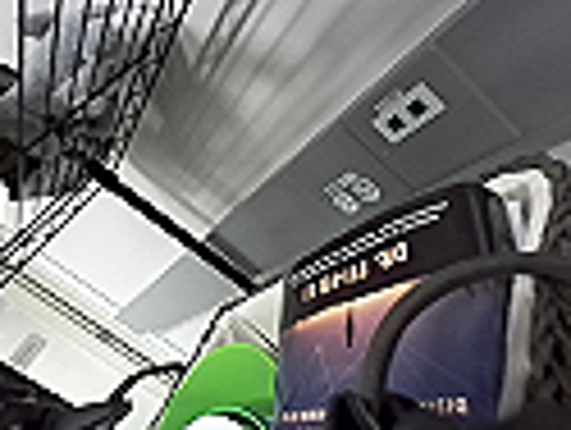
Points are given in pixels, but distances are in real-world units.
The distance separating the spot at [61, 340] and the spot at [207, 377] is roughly 2.801 meters.
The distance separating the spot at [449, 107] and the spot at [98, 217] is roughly 0.918 meters.
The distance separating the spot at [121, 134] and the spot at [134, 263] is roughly 0.562 meters.
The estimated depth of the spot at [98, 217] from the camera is 1.030 meters.
